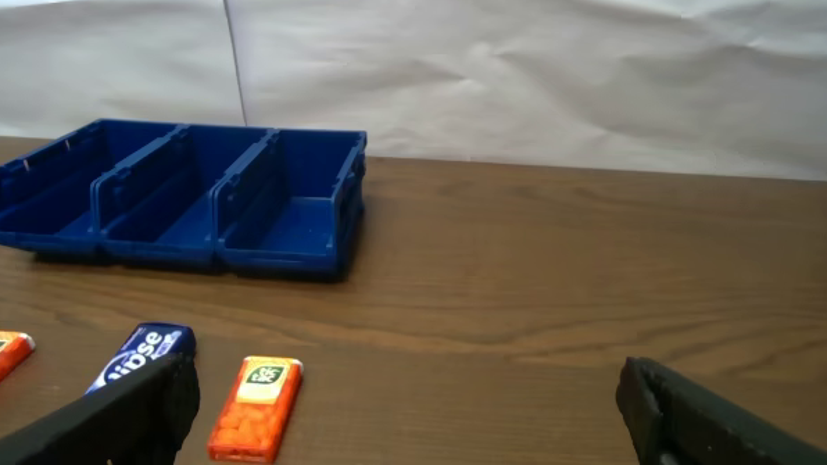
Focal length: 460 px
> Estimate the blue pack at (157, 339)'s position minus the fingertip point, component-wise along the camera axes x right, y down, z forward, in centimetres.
(-16.8, 4.8, 19.7)
